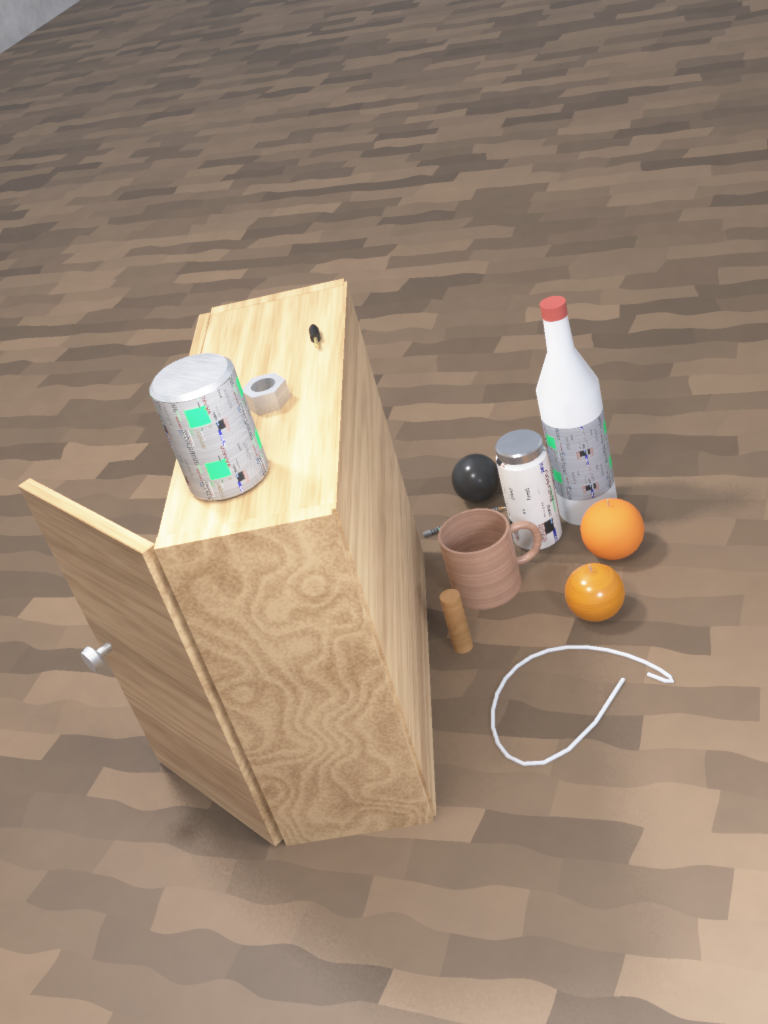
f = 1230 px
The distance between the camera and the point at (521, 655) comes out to 1.40 m.
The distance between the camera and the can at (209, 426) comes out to 1.02 m.
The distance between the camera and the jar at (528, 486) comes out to 1.48 m.
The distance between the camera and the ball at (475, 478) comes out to 1.61 m.
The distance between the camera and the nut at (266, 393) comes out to 1.16 m.
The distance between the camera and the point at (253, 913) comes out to 1.21 m.
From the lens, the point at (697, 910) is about 1.09 m away.
